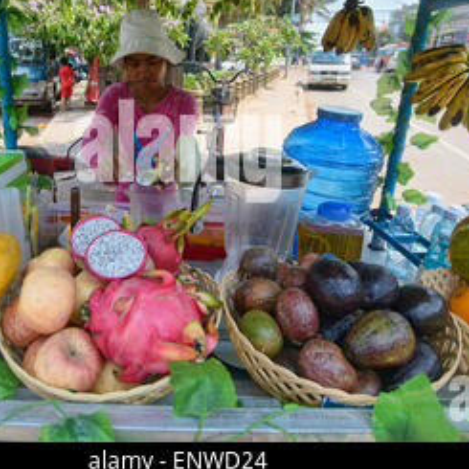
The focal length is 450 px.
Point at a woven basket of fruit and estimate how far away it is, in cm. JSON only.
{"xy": [335, 330], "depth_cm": 60.7}
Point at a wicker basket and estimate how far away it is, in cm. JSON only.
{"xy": [309, 387], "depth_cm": 51.9}
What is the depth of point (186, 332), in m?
0.511
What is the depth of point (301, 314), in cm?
59.4
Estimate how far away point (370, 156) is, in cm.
146.4
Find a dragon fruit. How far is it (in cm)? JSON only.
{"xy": [150, 324], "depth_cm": 50.1}
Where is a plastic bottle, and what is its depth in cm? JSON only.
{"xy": [335, 159], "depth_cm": 153.3}
